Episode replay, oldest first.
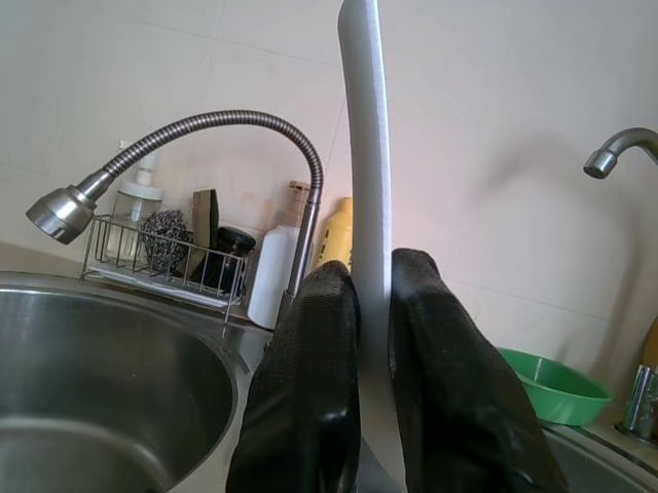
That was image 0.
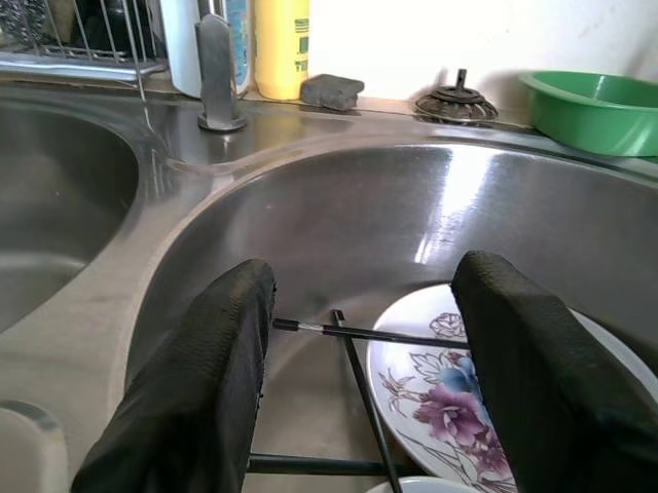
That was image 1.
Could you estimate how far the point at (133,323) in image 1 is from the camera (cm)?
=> 15.5
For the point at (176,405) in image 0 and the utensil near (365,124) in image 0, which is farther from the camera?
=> point at (176,405) in image 0
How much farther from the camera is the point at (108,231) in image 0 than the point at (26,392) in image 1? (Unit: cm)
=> 40.4
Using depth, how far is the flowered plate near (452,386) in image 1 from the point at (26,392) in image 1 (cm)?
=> 26.4
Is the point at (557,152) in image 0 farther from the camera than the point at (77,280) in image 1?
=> yep
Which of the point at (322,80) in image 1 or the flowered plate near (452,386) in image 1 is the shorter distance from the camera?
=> flowered plate near (452,386) in image 1
